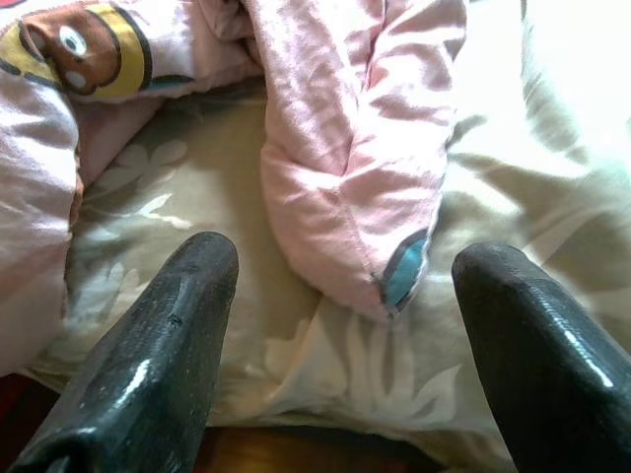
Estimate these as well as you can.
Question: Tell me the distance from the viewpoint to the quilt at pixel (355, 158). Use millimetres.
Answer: Around 179 mm.

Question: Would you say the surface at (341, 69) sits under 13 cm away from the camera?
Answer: No.

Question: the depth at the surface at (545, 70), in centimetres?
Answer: Around 24.6 cm.

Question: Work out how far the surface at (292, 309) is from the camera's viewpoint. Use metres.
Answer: Around 0.207 m.

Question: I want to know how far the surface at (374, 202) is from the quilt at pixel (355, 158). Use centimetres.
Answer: Around 2.2 cm.

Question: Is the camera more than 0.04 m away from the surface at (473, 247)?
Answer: Yes.

